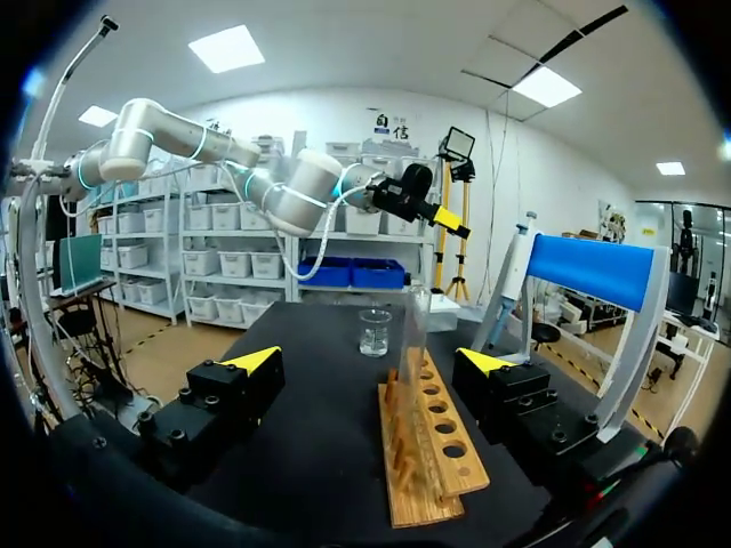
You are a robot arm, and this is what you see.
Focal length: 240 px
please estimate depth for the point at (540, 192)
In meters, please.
2.44 m
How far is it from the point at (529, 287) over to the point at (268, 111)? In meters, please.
2.86 m
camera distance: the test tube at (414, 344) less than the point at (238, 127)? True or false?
true
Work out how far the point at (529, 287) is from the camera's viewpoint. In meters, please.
0.38 m
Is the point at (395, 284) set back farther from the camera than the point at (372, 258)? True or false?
false
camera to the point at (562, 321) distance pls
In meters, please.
2.13 m
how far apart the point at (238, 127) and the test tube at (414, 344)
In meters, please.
2.97 m
